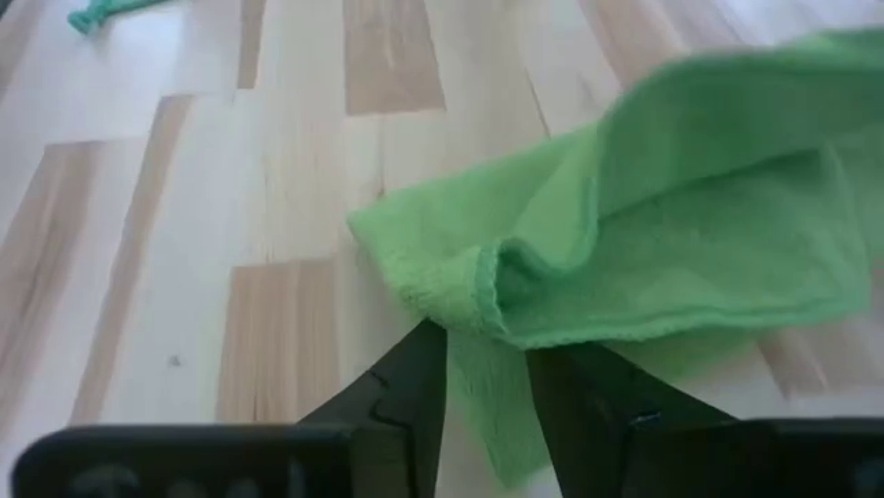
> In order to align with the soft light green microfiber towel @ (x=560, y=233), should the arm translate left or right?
right
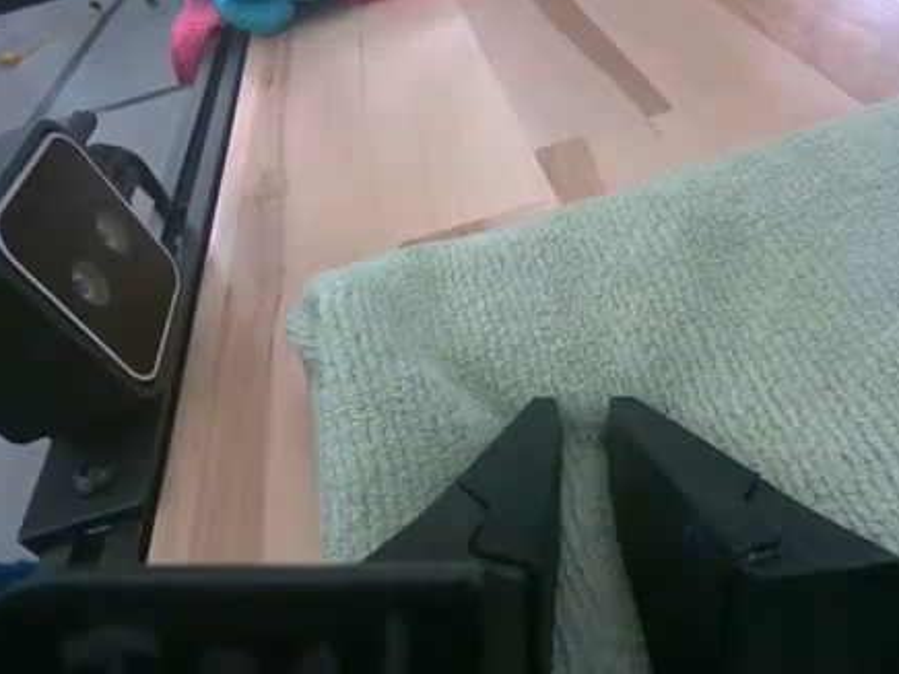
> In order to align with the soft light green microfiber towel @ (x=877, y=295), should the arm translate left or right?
right
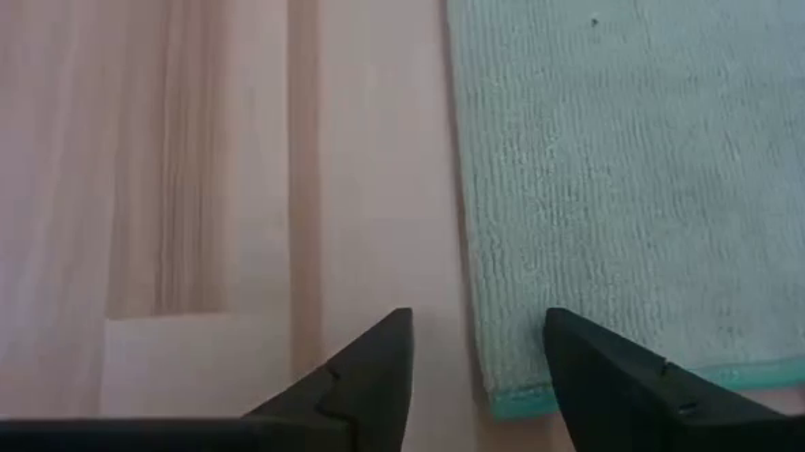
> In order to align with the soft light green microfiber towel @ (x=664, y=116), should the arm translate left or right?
right
